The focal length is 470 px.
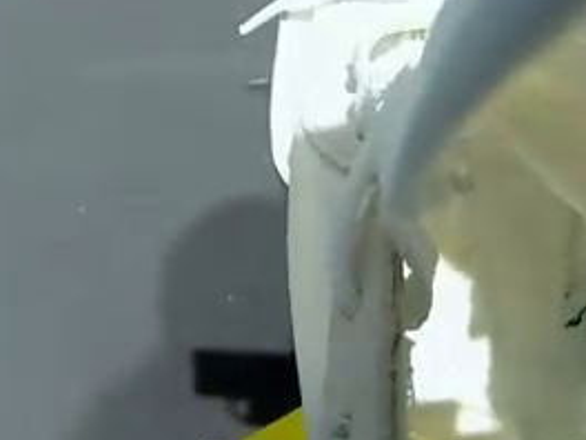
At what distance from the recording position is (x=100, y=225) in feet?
0.55

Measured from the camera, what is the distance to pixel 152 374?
0.16 metres

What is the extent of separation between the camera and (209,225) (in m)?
0.16

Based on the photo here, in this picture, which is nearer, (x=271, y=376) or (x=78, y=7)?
(x=271, y=376)

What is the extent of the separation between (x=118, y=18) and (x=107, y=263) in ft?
0.32

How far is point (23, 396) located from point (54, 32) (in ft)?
0.52

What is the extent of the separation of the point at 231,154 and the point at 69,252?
75 millimetres

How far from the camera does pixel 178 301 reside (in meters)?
0.16

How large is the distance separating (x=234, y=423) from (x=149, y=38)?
14.8cm

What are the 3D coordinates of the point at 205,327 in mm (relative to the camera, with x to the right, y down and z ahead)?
(-31, 37, 160)

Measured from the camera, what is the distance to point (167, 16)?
0.558ft

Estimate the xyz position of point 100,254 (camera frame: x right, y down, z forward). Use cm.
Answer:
(-7.3, 1.2, 16.7)

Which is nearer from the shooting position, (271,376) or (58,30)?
(271,376)

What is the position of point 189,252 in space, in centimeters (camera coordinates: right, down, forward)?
(-3.6, 1.1, 16.3)

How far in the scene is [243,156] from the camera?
0.16 m

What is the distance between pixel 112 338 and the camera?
6.50 inches

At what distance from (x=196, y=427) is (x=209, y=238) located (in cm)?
7.0

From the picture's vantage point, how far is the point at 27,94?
0.18 m

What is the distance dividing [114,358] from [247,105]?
106 millimetres

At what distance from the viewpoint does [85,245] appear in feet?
0.55
